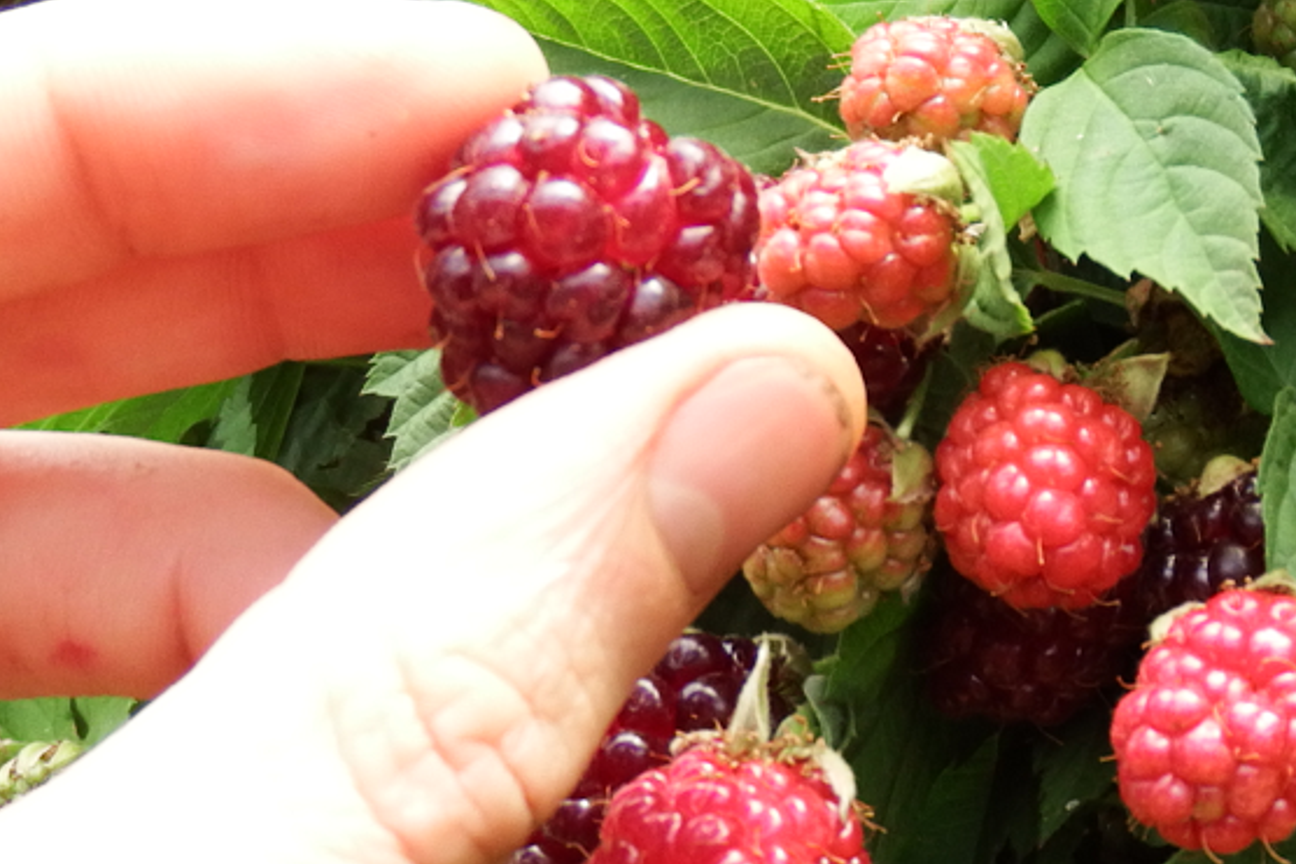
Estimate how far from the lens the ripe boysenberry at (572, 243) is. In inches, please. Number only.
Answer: 8.1
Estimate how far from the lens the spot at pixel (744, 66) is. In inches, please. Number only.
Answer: 9.2
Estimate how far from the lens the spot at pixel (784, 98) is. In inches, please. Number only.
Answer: 9.3
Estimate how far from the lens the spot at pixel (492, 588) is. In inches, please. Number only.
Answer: 7.7
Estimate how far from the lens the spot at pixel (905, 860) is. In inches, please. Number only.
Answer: 9.4
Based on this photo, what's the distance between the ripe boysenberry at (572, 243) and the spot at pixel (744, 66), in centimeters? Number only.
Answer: 3.5
